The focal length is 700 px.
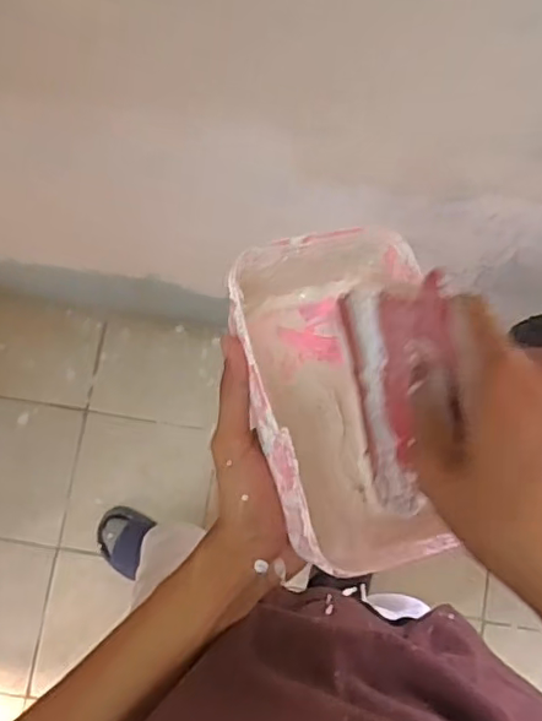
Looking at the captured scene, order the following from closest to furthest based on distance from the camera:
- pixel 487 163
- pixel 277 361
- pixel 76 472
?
pixel 277 361, pixel 487 163, pixel 76 472

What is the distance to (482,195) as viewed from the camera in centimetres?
75.8

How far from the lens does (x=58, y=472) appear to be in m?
1.52

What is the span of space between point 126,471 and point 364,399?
47.37 inches

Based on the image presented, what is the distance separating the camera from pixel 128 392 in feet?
5.15

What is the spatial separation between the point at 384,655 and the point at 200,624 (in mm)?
113

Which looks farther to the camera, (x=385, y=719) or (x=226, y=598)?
(x=226, y=598)

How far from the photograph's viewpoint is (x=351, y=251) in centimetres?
41.7

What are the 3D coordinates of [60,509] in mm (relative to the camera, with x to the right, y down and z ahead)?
(-453, 321, 1505)

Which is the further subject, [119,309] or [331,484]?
[119,309]

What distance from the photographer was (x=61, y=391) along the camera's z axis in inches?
61.85

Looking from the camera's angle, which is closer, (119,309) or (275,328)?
(275,328)

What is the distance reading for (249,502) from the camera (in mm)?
403

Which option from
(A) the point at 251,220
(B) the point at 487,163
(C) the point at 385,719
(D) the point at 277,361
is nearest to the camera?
(C) the point at 385,719

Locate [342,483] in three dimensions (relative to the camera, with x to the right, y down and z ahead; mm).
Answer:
(44, 76, 427)

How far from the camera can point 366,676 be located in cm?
40.7

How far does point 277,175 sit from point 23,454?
95.0cm

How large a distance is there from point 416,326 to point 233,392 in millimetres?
126

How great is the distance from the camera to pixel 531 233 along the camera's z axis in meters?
0.85

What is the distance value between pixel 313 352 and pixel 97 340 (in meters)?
1.23

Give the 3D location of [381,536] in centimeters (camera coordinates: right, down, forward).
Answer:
(6.7, 10.6, 41.6)

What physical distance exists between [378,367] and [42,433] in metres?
1.31

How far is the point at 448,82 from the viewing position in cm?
66.3
